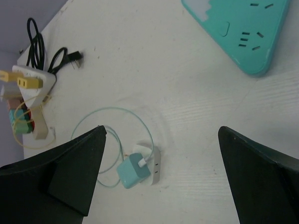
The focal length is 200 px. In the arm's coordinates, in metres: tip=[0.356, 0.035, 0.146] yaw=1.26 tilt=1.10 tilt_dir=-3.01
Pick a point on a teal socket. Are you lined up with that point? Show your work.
Teal socket: at (239, 24)
Spot straight below the gripper: (229, 126)
Offset right in the picture ≈ 0.030 m
Offset up in the picture ≈ 0.108 m
Picture right, in the arm's axes = (cos(yaw), sin(yaw)) = (cos(1.26), sin(1.26)) = (0.306, 0.952)
Picture up, in the arm's axes = (-sin(yaw), cos(yaw)) = (-0.952, 0.306)
Move = offset right · picture right + offset up · picture up = 0.030 · (0.306, 0.952) + 0.108 · (-0.952, 0.306) = (-0.094, 0.062) m
Target = tip + move = (0.356, 0.035) + (-0.094, 0.062) = (0.262, 0.097) m
Distance to move = √((-0.094)² + 0.062²) = 0.113 m
Lined up (within 0.02 m)? 0.113 ≥ 0.02, so no
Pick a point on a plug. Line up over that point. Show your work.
Plug: at (136, 170)
Spot straight below the gripper: (229, 126)
Offset right in the picture ≈ -0.131 m
Offset up in the picture ≈ -0.068 m
Picture right, in the arm's axes = (cos(yaw), sin(yaw)) = (cos(1.26), sin(1.26)) = (0.306, 0.952)
Picture up, in the arm's axes = (-sin(yaw), cos(yaw)) = (-0.952, 0.306)
Move = offset right · picture right + offset up · picture up = -0.131 · (0.306, 0.952) + (-0.068) · (-0.952, 0.306) = (0.025, -0.146) m
Target = tip + move = (0.356, 0.035) + (0.025, -0.146) = (0.381, -0.111) m
Distance to move = √(0.025² + (-0.146)²) = 0.148 m
Lined up already (within 0.02 m)? 0.148 ≥ 0.02, so no
